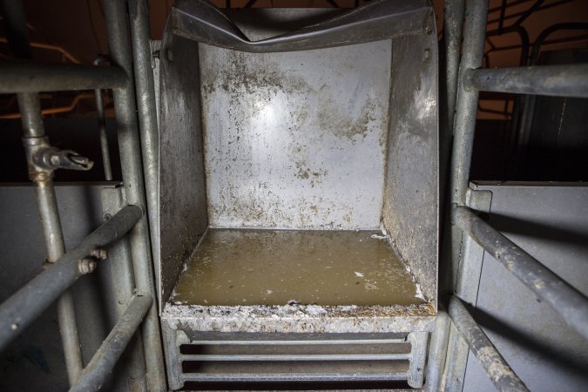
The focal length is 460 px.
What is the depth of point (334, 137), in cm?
119.9
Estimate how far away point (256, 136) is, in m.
1.20
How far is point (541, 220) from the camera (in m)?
0.98
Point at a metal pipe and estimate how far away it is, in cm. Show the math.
Position in the image: (103, 126)
Edges: (97, 57), (107, 180)
Size in the image = √((107 - 97)² + (180 - 57)²) = 123 px
Actual size ≈ 27.0 cm
Distance from the camera = focal length × actual size / size in the image = 460 × 27.0 / 123 = 101.0 cm
